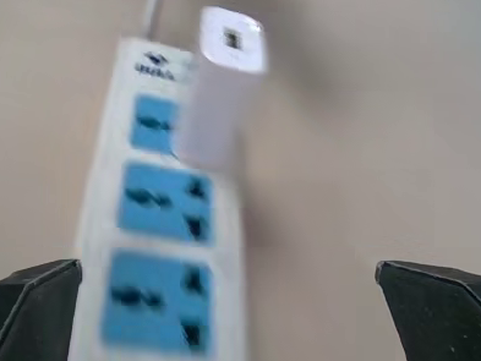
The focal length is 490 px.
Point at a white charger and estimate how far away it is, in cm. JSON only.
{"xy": [230, 56], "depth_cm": 16.7}
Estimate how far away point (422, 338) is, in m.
0.086
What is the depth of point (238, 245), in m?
0.177
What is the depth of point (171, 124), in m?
0.204
